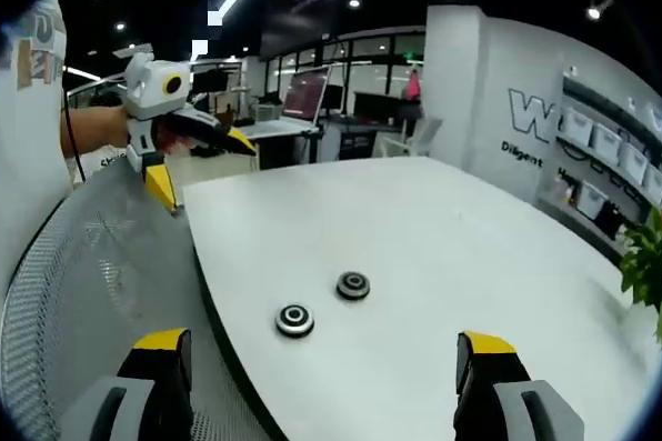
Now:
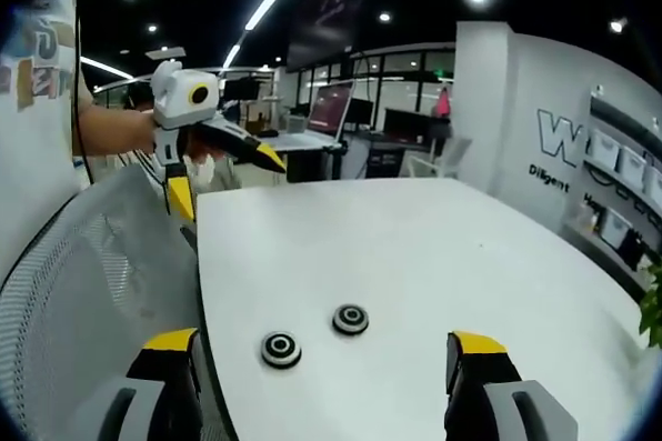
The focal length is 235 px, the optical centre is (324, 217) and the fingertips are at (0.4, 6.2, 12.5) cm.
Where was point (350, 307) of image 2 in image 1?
[352, 274]
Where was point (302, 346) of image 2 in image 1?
[314, 315]
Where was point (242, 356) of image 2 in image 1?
[258, 328]
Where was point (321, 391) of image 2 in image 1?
[338, 355]
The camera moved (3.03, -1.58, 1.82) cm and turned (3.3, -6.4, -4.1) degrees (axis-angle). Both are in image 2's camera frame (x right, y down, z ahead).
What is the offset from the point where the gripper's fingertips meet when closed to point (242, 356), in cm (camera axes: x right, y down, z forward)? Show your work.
Match in image 1: (258, 328)
Lens distortion: too large to triangulate
Depth by eye ≈ 21.2 cm
Right of the camera ≈ -8.9 cm
Down from the camera ≈ 15.0 cm
Offset = (right, down, depth) - fingertips = (-8.9, 15.0, 21.2) - (0.4, 6.2, 12.5) = (-9.3, 8.8, 8.7) cm
If I closed now, would that point be between the fingertips? no
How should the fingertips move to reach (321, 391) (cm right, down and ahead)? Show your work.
Match in image 1: (338, 355)
Lens distortion: large, but it mostly cancels out here
Without the rotation = (338, 355) rotated by (-3.3, 6.4, 4.1) degrees = (355, 377)
Shift in x = 355 - 321 = 34 px
Pixels from centre = 355 - 324 = 31 px
Depth = (focal length × move right - pixels from centre × move ahead) / shift = (235 × 3.03 - 31 × 1.82) / 34 = (712.05 - 56.42) / 34 = 655.63 / 34 = 19.3 cm
Right of the camera ≈ -0.3 cm
Down from the camera ≈ 17.8 cm
Offset = (right, down, depth) - fingertips = (-0.3, 17.8, 19.3) - (0.4, 6.2, 12.5) = (-0.7, 11.6, 6.8) cm
If I closed now, would that point be between the fingertips? no
